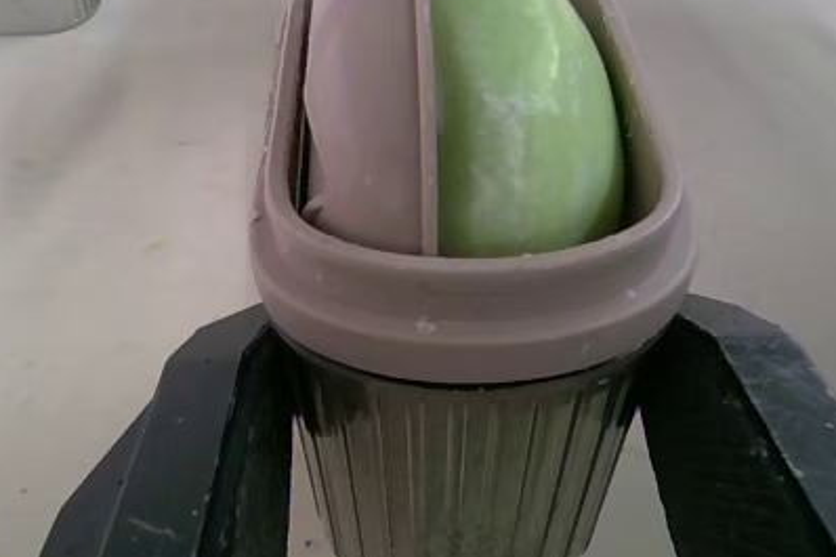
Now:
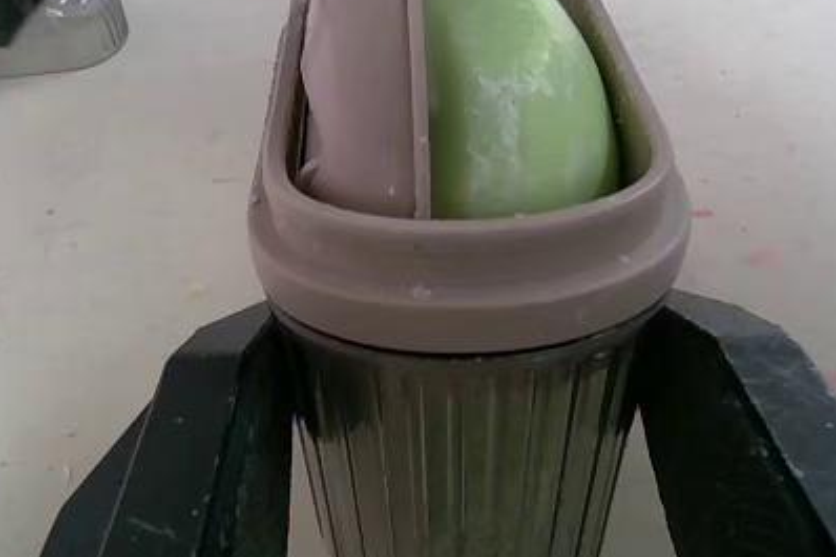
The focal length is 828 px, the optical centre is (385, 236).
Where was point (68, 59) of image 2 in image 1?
[41, 22]
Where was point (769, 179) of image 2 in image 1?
[695, 172]
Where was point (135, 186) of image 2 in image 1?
[101, 145]
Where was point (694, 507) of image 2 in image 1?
on the gripper
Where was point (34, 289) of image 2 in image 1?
out of view
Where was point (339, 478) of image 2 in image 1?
on the gripper
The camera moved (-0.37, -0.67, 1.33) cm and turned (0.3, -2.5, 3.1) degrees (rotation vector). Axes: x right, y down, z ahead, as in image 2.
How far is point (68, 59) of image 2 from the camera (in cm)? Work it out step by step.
Same point in image 1: (41, 22)
Lens distortion: small
Without the rotation = (41, 22) rotated by (-0.3, 2.5, -3.1) degrees = (72, 48)
Shift in y = 48 - 59 = -11 px
Pixels from centre = 48 - 236 = -188 px
Depth = (focal length × move down - pixels from centre × move ahead) / shift = (828 × (-0.67) - (-188) × 1.33) / (-11) = (-554.76 - (-250.04)) / (-11) = -304.72 / (-11) = 27.7 cm
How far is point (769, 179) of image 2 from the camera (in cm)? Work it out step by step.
Same point in image 1: (695, 172)
Lens distortion: small
Without the rotation = (695, 172) rotated by (-0.3, 2.5, -3.1) degrees = (733, 157)
Shift in x = 733 - 769 = -36 px
Pixels from centre = 733 - 385 = 348 px
Depth = (focal length × move right - pixels from centre × move ahead) / shift = (828 × (-0.37) - 348 × 1.33) / (-36) = (-306.36 - 462.84) / (-36) = -769.2 / (-36) = 21.4 cm
